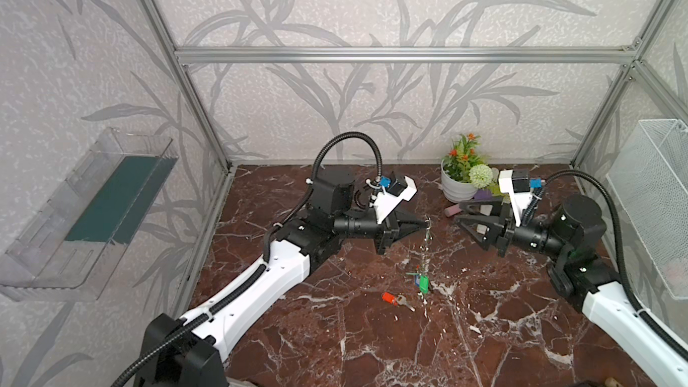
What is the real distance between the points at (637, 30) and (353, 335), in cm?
104.0
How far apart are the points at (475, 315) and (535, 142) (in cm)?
64.0
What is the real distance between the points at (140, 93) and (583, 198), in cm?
96.7
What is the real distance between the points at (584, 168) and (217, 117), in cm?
121.3
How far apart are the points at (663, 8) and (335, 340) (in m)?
1.09
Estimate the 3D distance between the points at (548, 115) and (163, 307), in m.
1.22
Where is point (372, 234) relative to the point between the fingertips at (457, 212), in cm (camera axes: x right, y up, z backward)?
-15.6, -3.9, 1.7
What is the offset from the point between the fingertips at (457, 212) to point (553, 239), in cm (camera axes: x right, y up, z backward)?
14.8, -4.3, 6.3
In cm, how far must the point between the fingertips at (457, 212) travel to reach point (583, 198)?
20.7
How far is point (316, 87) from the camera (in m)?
1.07
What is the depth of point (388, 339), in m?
0.87
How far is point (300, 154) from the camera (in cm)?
127.1
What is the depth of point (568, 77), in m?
1.06
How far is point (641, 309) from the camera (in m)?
0.50
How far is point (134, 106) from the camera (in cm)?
84.5
